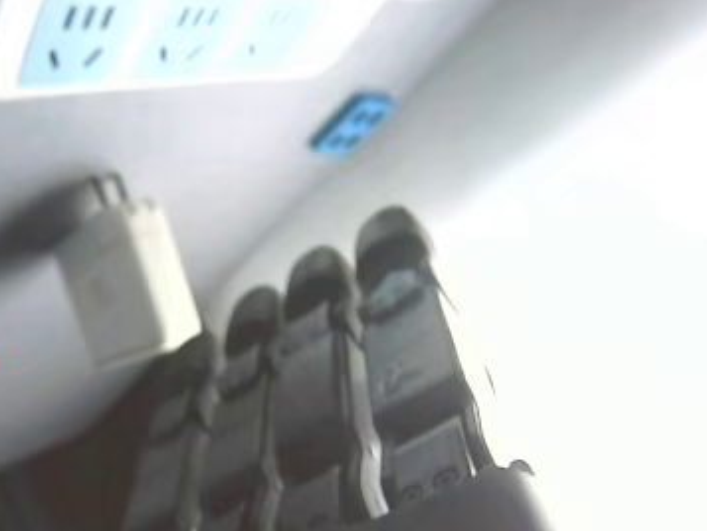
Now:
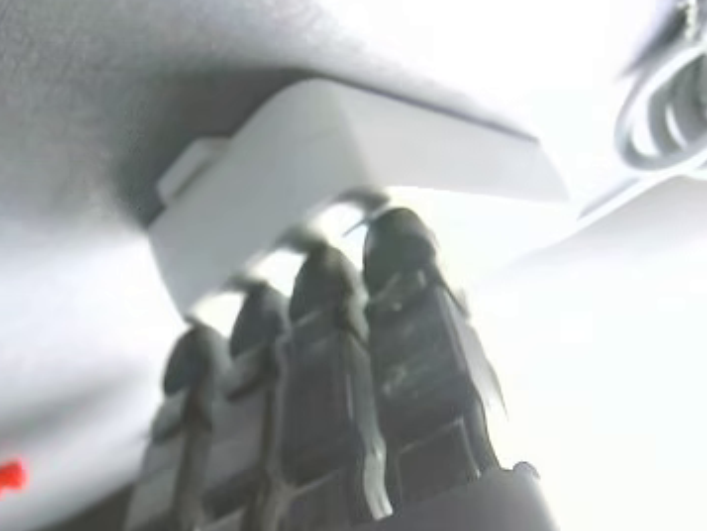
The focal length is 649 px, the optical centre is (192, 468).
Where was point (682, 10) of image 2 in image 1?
out of view
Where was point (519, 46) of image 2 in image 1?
out of view
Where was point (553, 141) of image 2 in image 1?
out of view
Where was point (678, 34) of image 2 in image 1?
out of view
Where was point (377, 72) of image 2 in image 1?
out of view
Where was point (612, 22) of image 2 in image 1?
out of view
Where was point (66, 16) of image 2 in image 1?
out of view
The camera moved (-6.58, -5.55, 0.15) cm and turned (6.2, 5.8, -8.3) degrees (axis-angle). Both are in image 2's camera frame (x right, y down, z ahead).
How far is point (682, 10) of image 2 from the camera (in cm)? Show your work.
In image 1: out of view, so can't triangulate
Estimated depth: about 19.8 cm
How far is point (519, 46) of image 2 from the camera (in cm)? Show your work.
In image 1: out of view, so can't triangulate
Estimated depth: about 18.5 cm
